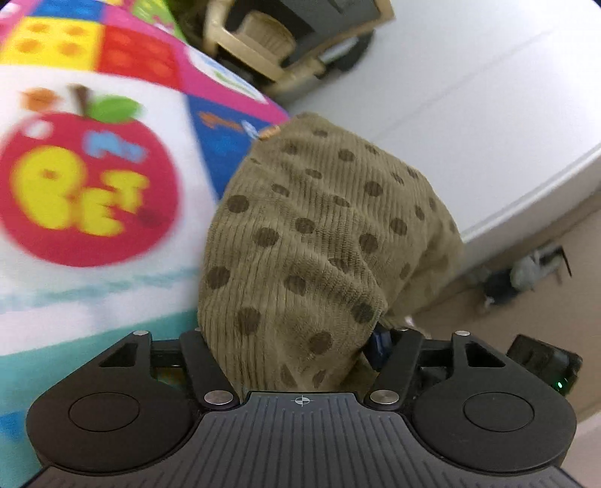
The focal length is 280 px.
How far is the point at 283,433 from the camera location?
0.049 metres

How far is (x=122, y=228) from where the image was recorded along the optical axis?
117mm

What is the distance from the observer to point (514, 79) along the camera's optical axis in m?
0.475

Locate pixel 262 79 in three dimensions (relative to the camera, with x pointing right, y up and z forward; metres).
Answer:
(-0.130, 0.550, 0.808)

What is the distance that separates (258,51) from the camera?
0.719m

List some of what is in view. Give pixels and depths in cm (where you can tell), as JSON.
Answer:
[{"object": "olive garment", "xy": [319, 233]}, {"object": "bright play mat", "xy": [94, 188], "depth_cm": 11.1}]

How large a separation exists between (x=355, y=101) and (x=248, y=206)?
0.861 meters

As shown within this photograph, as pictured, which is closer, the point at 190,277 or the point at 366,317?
the point at 366,317

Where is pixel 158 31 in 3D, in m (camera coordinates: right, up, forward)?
(-0.159, 0.238, 0.210)

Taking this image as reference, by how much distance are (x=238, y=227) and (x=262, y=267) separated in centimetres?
1.9

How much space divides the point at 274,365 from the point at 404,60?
3.115 feet

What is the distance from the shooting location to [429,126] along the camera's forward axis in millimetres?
644

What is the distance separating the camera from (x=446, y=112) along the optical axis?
61.1 centimetres

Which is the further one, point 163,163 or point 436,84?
point 436,84

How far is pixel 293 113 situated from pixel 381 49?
421 mm

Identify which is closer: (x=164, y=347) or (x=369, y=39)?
(x=164, y=347)

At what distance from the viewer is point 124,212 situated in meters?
0.122

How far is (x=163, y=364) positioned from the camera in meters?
0.078
